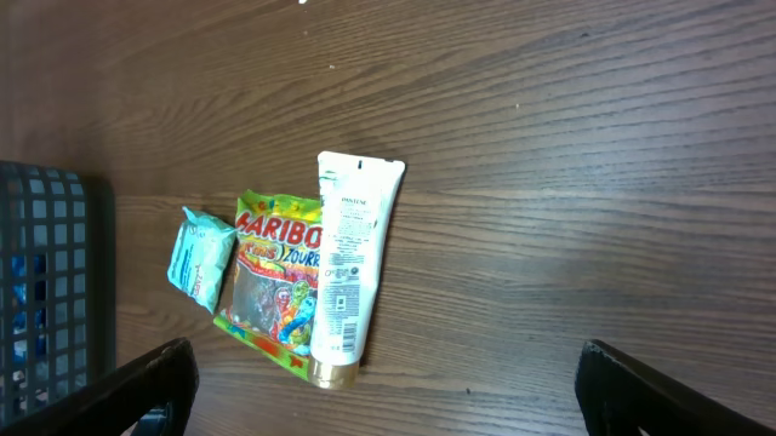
Prompt: Hand placement for shoving the teal packet seen at 206,234 toward the gripper: right or left side of it, from the camera's view?
Response: left

Prompt: Packing a shelf left to right in the order shown in the photo, does the white tube go in before or after the teal packet seen at 206,234?
Response: after

